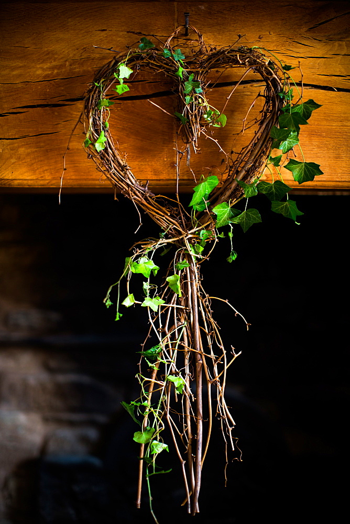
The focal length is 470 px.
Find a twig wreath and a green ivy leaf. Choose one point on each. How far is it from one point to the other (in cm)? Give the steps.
Twig wreath: pixel (194, 239), depth ~ 66.0 cm
Green ivy leaf: pixel (303, 170), depth ~ 65.9 cm
Difference across the image ~ 18.0 cm
Depth difference = 66.0 - 65.9 = 0.1 cm
Straight-line distance = sqrt(difference across the image**2 + depth difference**2) = sqrt(18.0**2 + 0.1**2) = 18.0 cm
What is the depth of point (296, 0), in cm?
77.5
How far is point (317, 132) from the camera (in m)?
0.76
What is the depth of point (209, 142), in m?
0.75
